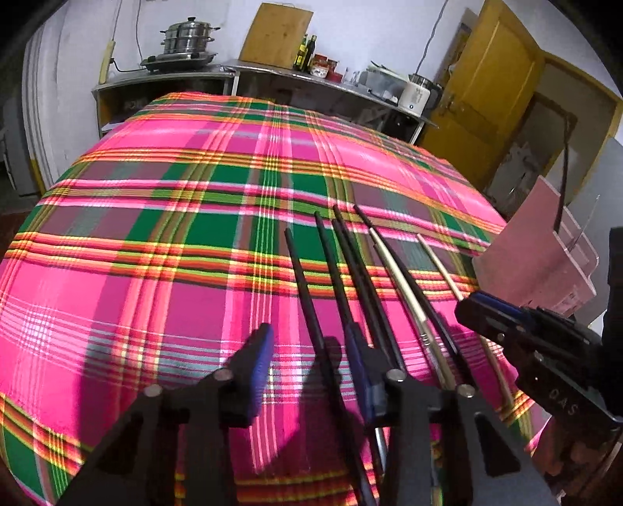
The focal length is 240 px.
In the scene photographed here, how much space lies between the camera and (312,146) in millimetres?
285

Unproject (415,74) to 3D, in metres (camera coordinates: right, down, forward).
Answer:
(0.571, -1.030, 0.867)

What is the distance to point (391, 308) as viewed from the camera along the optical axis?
6.39 inches

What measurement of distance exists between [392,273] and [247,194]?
0.450 ft

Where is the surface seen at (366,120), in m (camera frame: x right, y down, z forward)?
(0.383, -0.958, 1.313)

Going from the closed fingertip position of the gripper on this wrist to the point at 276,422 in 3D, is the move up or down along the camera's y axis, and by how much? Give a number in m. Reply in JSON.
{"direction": "down", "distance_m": 0.041}

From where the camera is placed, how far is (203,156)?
21.7cm

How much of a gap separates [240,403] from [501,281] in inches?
10.09

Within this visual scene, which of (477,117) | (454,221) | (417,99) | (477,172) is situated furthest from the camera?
(477,172)

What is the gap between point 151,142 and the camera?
8.49 inches

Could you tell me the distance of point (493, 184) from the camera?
2555 mm

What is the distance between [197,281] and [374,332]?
0.11 m

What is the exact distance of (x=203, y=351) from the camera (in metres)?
0.11

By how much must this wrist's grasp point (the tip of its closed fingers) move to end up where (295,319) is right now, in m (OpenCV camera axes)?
(-0.007, -0.005, 0.008)

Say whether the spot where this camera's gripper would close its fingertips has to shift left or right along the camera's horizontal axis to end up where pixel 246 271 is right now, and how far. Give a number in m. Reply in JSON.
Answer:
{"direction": "left", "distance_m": 0.038}

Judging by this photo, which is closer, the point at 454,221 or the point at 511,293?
the point at 511,293

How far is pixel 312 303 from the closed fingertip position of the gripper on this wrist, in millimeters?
21

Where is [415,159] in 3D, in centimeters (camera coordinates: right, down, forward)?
(22.7, -23.0, 43.5)

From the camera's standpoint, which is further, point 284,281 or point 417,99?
point 417,99

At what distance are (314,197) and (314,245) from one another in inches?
2.33

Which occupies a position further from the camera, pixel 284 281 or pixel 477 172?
pixel 477 172

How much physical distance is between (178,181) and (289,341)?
0.556ft

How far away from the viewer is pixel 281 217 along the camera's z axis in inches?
7.41

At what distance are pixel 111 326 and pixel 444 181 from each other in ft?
1.74

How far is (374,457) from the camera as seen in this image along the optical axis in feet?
0.31

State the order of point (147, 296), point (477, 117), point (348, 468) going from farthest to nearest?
1. point (477, 117)
2. point (147, 296)
3. point (348, 468)

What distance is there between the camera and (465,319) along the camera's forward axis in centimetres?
12.9
